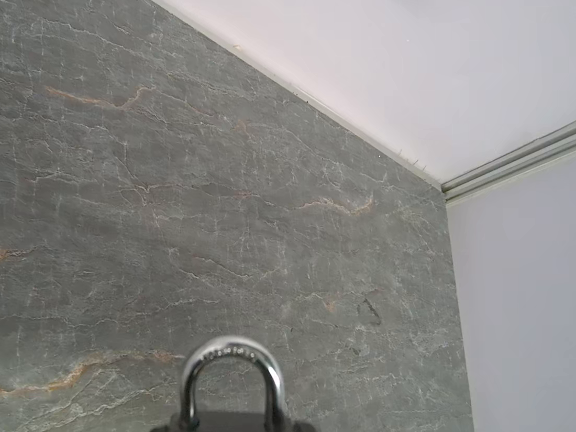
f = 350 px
What's the depth of the spot at <307, 283> in this frame? I need it in centimetres. Answer: 46.7
Work out how far the spot at <36, 311> is from the camera's viewpoint. I need it in centimetres. Answer: 25.8
Which has the larger distance to the camera, the spot at <434, 70> or the spot at <190, 12>? Answer: spot at <434, 70>
